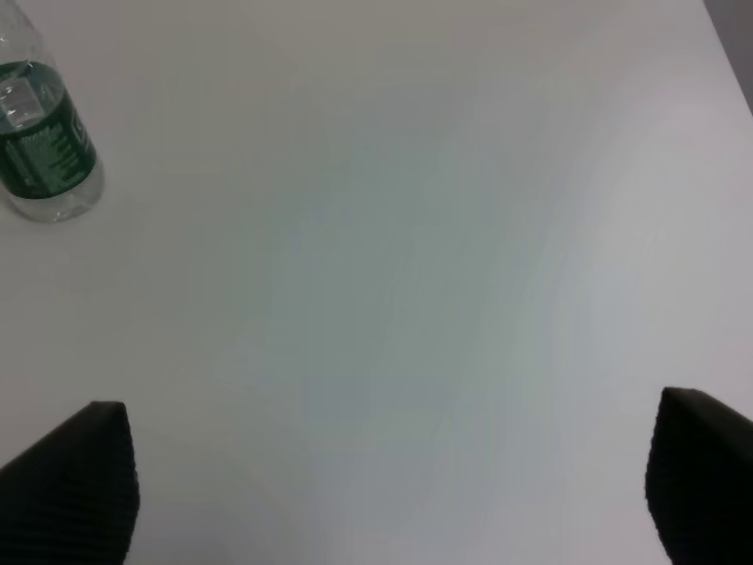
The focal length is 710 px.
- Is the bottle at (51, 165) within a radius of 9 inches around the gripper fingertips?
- No.
